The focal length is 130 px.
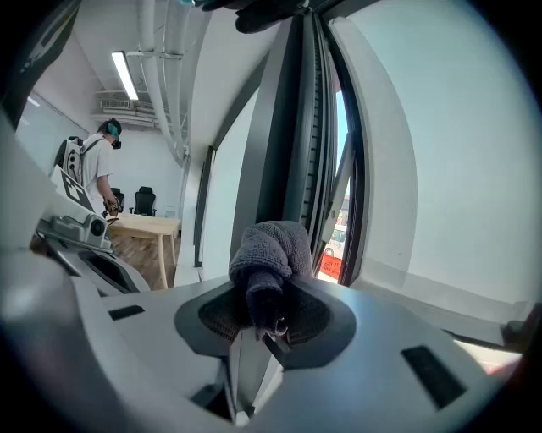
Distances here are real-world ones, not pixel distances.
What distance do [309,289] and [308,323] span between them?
2.4cm

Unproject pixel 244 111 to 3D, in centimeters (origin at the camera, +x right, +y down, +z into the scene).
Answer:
(-17.7, -72.3, 76.0)

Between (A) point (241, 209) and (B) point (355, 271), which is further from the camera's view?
(B) point (355, 271)

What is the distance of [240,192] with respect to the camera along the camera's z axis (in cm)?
18.1

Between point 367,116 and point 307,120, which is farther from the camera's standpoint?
point 367,116

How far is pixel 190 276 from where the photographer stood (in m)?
1.443

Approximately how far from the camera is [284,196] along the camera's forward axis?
0.142 metres

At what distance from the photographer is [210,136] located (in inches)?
51.22

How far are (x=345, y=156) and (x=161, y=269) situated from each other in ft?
5.223

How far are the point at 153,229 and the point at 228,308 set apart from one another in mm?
1354

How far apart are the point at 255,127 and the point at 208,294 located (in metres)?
0.205

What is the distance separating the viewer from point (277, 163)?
0.137 meters

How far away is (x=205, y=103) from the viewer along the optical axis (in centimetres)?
74.1

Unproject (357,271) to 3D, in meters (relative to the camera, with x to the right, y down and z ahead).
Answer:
(0.177, 0.117, 0.213)

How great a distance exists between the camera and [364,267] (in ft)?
0.695

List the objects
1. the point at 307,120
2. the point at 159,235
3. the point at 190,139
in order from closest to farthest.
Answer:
the point at 307,120
the point at 159,235
the point at 190,139

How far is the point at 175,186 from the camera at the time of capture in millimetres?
2849

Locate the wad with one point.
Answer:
[271, 250]
